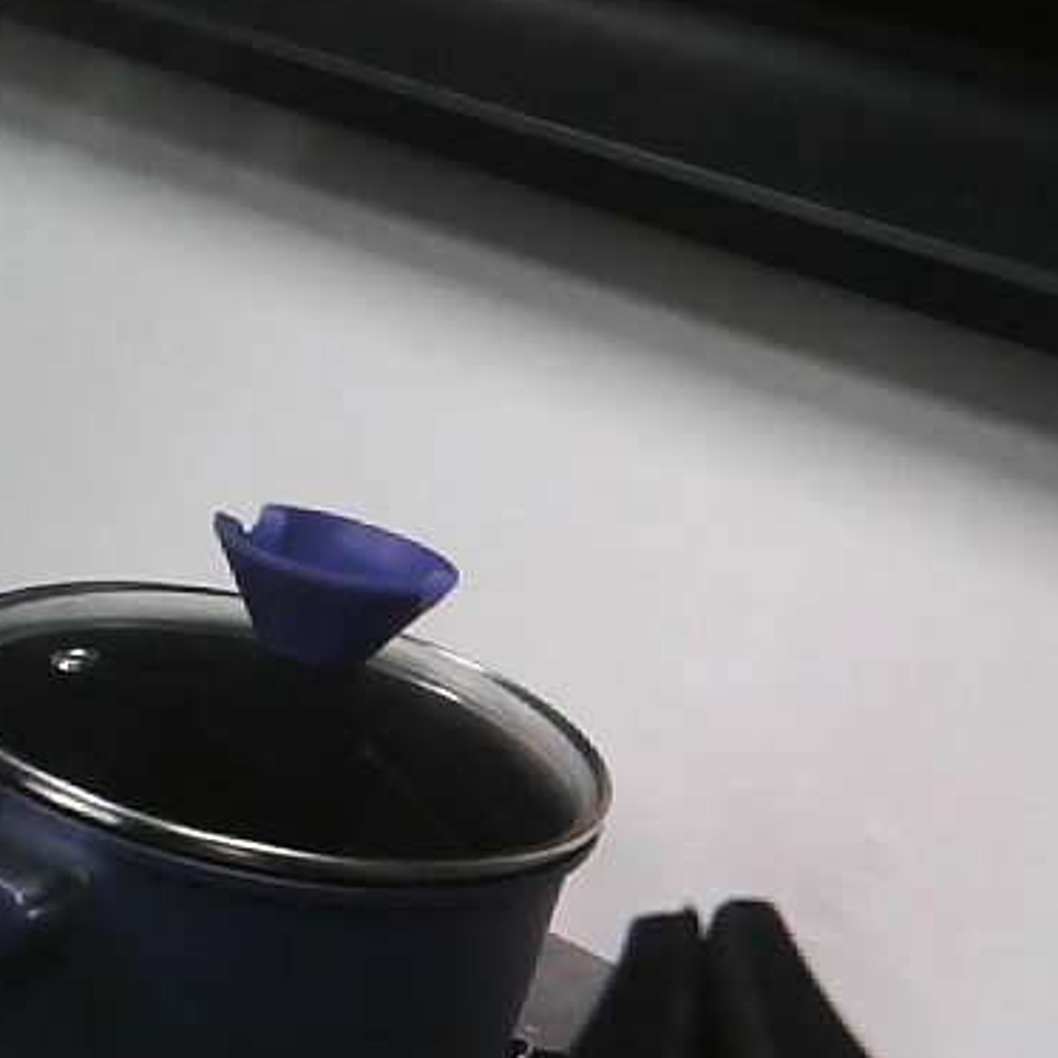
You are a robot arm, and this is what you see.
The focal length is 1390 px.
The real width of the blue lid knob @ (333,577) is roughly 4.9 centimetres.
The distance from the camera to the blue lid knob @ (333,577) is 33.9 centimetres.
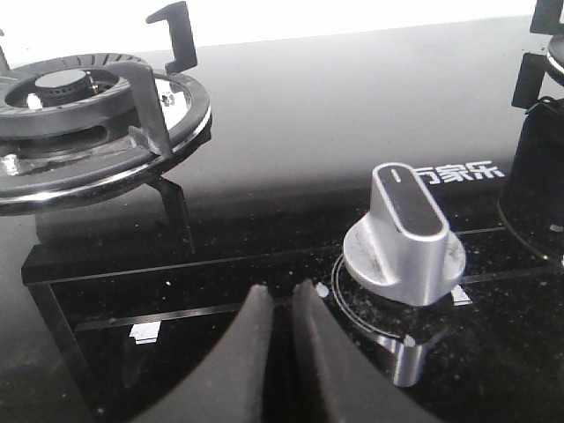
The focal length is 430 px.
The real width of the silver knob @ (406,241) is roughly 3.9 centimetres.
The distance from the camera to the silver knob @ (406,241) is 13.2 centimetres.
